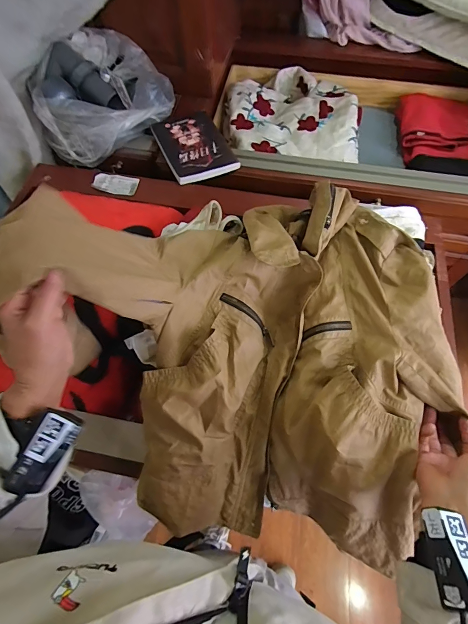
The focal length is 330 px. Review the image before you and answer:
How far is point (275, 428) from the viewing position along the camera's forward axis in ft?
1.45

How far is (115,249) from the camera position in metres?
0.40

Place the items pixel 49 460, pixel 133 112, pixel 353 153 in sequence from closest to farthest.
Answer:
pixel 49 460, pixel 133 112, pixel 353 153

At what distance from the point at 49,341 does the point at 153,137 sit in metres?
0.68

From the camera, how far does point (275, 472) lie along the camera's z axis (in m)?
0.46

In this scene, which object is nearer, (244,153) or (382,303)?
(382,303)

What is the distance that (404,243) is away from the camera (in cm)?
48.5

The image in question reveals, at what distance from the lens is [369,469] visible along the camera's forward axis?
0.39 m

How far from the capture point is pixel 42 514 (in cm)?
33.8

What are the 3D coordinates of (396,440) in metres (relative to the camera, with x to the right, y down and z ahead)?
(0.197, 0.156, 0.401)

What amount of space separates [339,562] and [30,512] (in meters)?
1.29

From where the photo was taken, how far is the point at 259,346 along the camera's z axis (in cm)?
45.9

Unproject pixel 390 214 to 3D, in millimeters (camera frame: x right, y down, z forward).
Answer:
(247, -154, 521)

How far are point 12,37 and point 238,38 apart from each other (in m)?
0.64

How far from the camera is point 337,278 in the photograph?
18.95 inches

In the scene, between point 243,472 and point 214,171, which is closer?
point 243,472

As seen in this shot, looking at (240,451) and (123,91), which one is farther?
(123,91)

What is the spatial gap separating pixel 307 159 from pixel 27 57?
23.52 inches

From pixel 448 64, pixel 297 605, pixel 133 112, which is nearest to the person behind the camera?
pixel 297 605

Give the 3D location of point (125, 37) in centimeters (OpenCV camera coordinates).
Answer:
(-25.0, -62.8, 75.7)

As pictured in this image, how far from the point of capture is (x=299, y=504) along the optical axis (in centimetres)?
46.2

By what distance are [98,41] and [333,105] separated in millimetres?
604

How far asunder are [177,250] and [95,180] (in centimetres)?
38.9
